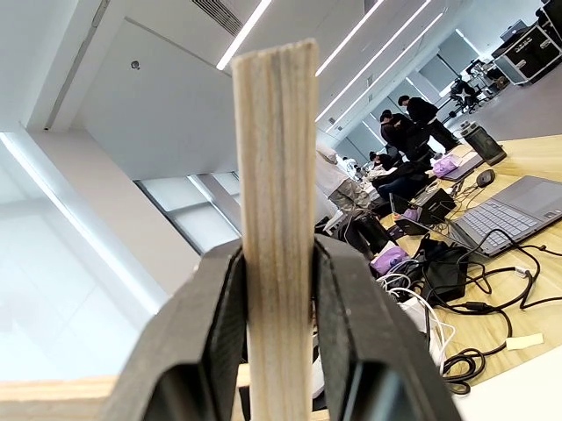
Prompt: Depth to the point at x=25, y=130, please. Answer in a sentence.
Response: Seen from the camera, the point at x=25, y=130 lies at a depth of 171.9 centimetres.

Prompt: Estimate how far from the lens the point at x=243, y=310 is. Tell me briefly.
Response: The scene depth at the point at x=243, y=310 is 8.7 centimetres.

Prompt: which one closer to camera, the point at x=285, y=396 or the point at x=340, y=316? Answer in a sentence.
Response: In the comparison between the point at x=285, y=396 and the point at x=340, y=316, the closer to the camera is the point at x=340, y=316.

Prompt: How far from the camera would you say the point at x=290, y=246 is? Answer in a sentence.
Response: From the lens, the point at x=290, y=246 is about 8.2 centimetres away.

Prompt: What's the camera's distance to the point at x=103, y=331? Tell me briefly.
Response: The point at x=103, y=331 sits 155.1 centimetres from the camera.

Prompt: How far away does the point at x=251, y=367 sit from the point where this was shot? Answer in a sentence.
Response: Looking through the camera, the point at x=251, y=367 is about 9.4 centimetres away.

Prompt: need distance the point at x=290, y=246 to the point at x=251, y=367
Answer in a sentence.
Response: The distance of the point at x=290, y=246 from the point at x=251, y=367 is about 4.7 centimetres.

